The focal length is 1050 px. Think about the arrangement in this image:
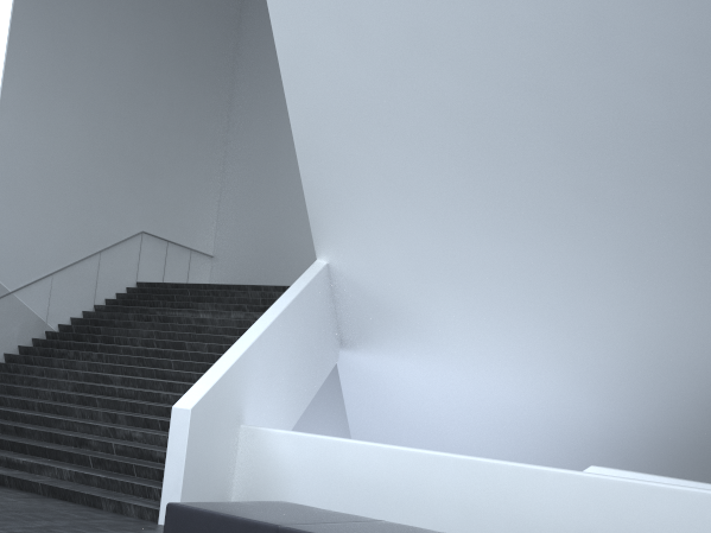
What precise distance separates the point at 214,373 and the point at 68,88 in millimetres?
9692

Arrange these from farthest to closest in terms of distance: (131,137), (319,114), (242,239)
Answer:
1. (242,239)
2. (131,137)
3. (319,114)

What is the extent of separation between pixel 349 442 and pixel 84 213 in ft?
34.3

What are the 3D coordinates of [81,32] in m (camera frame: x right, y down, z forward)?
(-5.30, -4.52, 20.11)

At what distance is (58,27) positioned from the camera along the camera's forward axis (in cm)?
1942

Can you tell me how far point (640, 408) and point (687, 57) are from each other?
5.80 meters

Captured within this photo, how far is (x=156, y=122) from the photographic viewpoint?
22905 millimetres

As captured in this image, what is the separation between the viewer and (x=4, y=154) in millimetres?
18131

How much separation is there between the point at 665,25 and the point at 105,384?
10035mm

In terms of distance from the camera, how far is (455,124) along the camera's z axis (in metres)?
12.9

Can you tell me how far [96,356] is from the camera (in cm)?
1749

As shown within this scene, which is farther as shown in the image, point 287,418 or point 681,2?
point 287,418

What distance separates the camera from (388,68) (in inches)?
510

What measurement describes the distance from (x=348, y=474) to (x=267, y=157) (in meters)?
14.3

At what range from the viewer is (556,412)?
1583cm

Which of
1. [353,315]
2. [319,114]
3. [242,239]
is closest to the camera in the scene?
[319,114]

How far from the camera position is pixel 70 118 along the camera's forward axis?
1993cm

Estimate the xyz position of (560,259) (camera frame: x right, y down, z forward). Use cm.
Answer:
(256, -9, 1338)

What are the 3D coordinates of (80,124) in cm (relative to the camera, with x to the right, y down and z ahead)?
(-536, -278, 2023)

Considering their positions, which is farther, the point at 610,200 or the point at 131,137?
the point at 131,137

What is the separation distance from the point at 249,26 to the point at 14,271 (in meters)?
10.4

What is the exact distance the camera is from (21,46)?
60.5ft

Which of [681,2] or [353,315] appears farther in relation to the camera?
[353,315]
